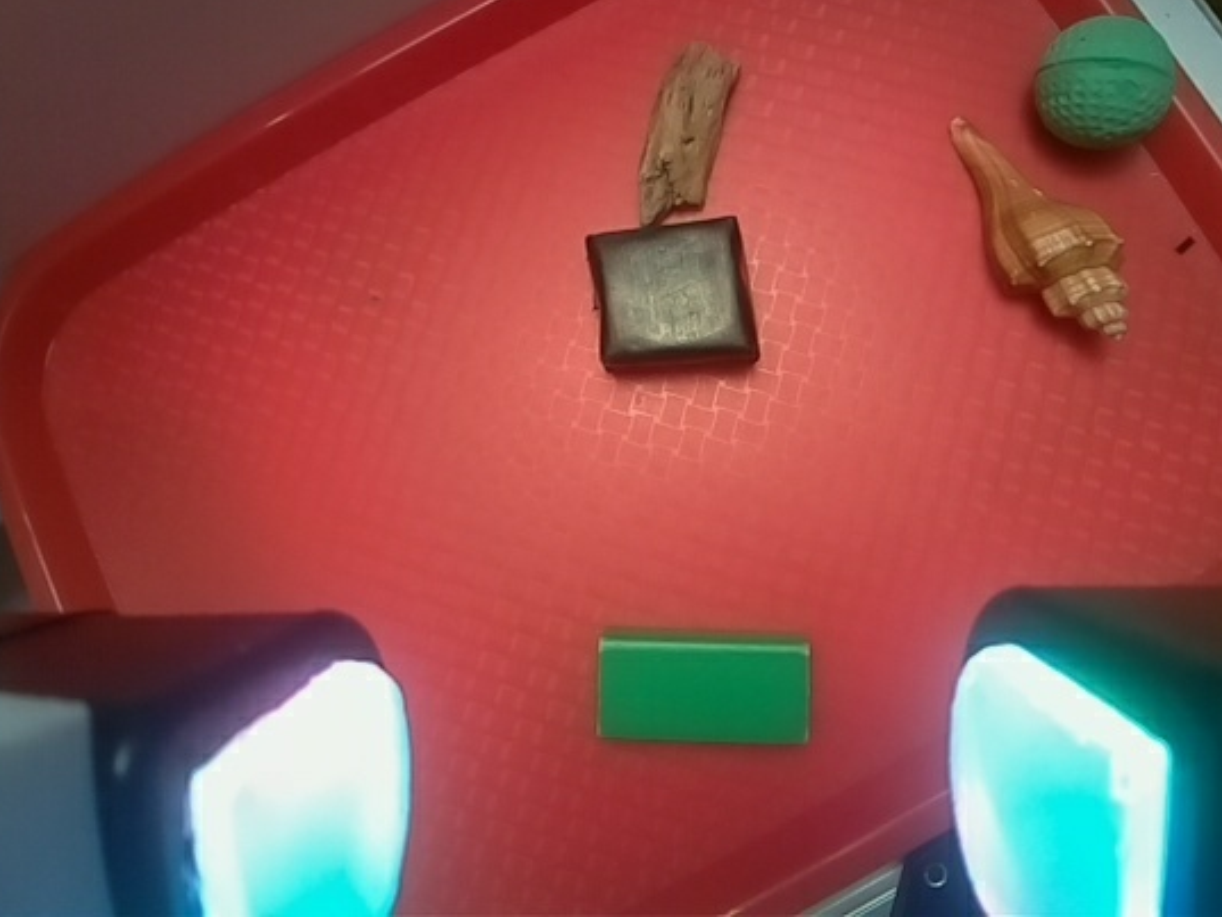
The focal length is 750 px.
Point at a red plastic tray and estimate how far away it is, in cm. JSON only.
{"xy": [296, 376], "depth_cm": 25.2}
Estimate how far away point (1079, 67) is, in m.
0.219
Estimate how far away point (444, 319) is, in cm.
25.1
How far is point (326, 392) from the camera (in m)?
0.250
